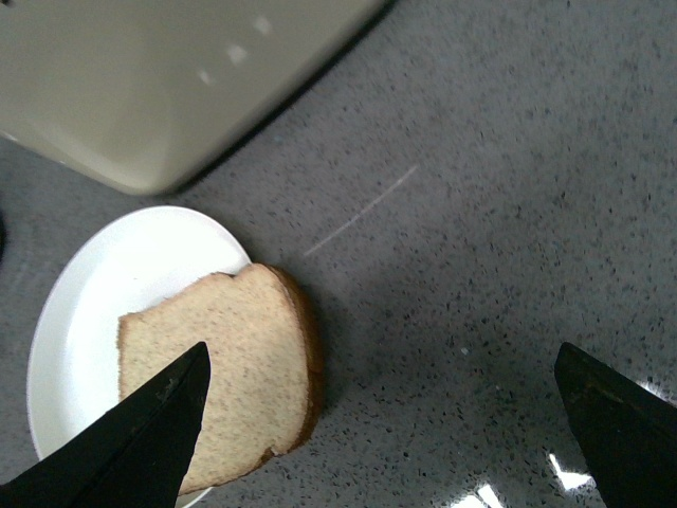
**Lateral shift needed to align the end effector with the bread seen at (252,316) in m? Just the number. Positive means right.**
-0.051

**find the forward offset of the bread from the fingertips along the tool axis
I need it in m. Just the number.**
0.091

